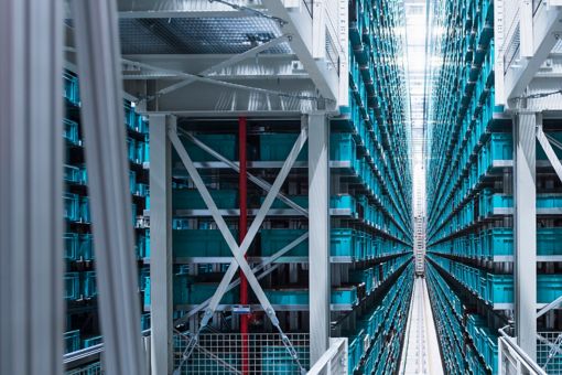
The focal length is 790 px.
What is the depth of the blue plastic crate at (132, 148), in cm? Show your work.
Endpoints: (131, 138), (132, 161)
Physical size: about 35.7 cm
Size in pixels = sqrt((132 - 131)^2 + (161 - 138)^2) = 23 px
Distance = focal length * physical size / size in pixels = 790 * 35.7 / 23 = 1226.2 cm
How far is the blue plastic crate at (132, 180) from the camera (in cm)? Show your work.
Endpoints: (132, 170), (133, 194)
Physical size: about 36.6 cm
Size in pixels = sqrt((133 - 132)^2 + (194 - 170)^2) = 24 px
Distance = focal length * physical size / size in pixels = 790 * 36.6 / 24 = 1204.8 cm
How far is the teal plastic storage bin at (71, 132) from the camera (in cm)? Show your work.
Endpoints: (72, 120), (72, 143)
Physical size: about 30.1 cm
Size in pixels = 143 - 120 = 23 px
Distance = focal length * physical size / size in pixels = 790 * 30.1 / 23 = 1033.9 cm
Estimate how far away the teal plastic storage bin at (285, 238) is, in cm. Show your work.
Endpoints: (260, 244), (307, 243)
Physical size: about 37.8 cm
Size in pixels = sqrt((307 - 260)^2 + (244 - 243)^2) = 47 px
Distance = focal length * physical size / size in pixels = 790 * 37.8 / 47 = 635.4 cm
